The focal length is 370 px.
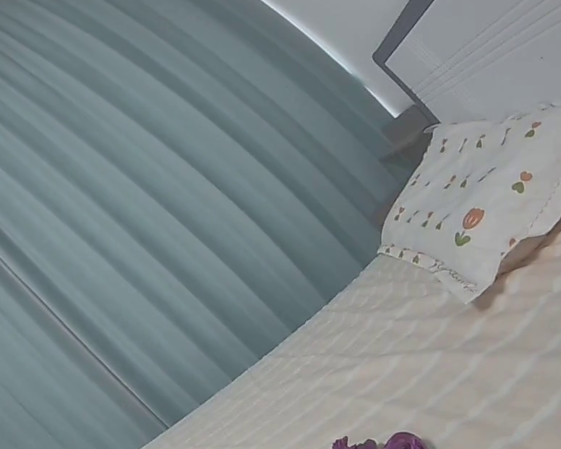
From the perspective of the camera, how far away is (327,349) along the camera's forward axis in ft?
3.23

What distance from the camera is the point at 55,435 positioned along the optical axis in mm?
1649

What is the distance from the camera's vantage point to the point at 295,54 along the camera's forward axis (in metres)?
1.63

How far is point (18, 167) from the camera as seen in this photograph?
1.57m

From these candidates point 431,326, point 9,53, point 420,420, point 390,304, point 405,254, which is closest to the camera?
point 420,420

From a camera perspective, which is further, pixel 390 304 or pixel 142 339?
pixel 142 339

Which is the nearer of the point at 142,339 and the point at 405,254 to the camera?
the point at 405,254

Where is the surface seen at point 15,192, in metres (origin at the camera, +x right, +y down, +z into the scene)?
(-1.259, -0.234, 1.577)

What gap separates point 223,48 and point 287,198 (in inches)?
26.59

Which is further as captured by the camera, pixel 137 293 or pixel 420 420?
pixel 137 293

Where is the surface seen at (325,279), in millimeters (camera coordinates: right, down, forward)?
(195, 224, 1665)

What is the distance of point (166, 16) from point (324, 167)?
918mm

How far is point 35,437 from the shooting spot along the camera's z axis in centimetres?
164.8

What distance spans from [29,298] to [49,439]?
91.3 cm

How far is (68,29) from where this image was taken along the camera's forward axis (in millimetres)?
1557

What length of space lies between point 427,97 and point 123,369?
5.490ft

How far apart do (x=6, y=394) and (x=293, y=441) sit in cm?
194.4

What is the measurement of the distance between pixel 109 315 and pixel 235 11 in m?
1.48

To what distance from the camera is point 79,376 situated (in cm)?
163.5

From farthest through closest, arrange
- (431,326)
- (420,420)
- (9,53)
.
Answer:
(9,53) > (431,326) > (420,420)

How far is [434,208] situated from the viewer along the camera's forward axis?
96.7 centimetres

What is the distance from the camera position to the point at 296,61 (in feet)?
5.36

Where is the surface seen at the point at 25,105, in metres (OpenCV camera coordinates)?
(-1.145, -0.658, 1.563)
